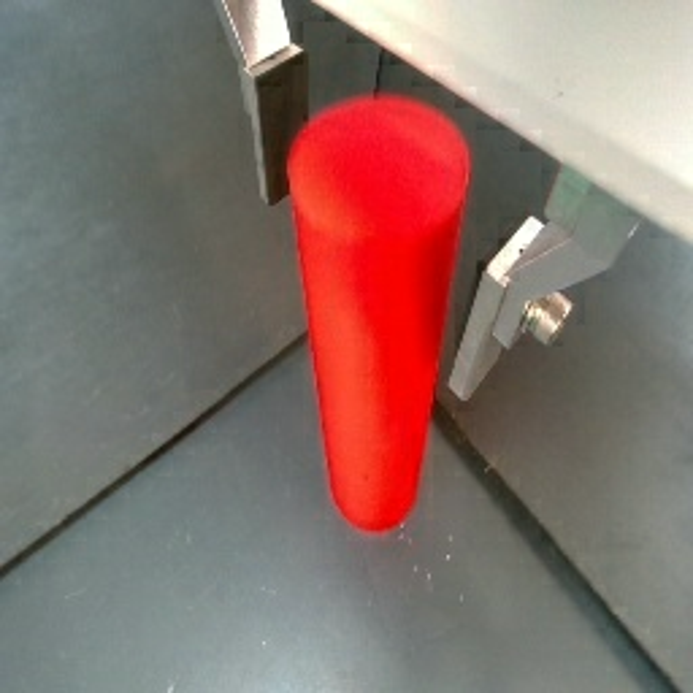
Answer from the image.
* **depth at the point at (404, 161):** 4.5 in
* **the point at (125, 288) distance from lens:** 9.1 in
* **the point at (125, 288) / the point at (404, 161) distance:** 7.0 in
* **further back: the point at (31, 637) or the point at (567, 69):** the point at (31, 637)
* **the point at (266, 350) depth (from camera):** 10.4 in
* **point-to-point distance the point at (266, 350)–the point at (60, 439):** 4.6 in
* **nearest to cam (the point at (60, 439)|the point at (642, 282)):** the point at (642, 282)
